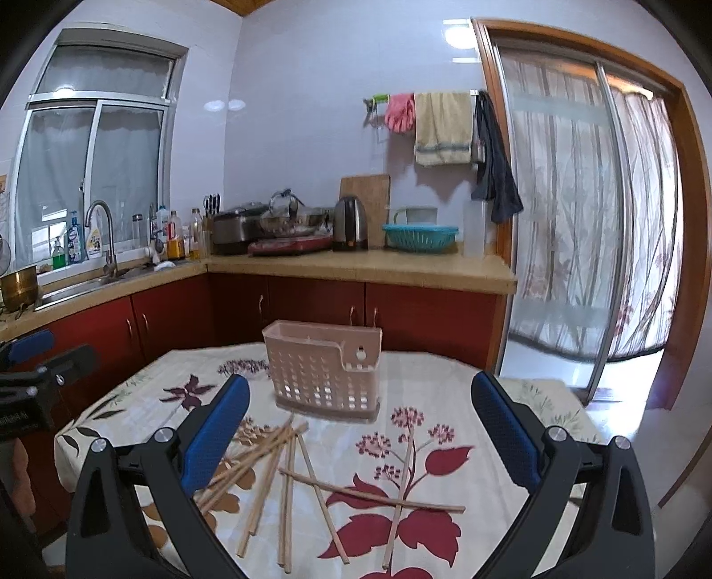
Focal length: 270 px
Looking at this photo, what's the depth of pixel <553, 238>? around 109.8 centimeters
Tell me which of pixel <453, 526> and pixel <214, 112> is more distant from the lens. pixel <214, 112>
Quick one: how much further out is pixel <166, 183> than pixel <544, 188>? around 18.4 centimeters
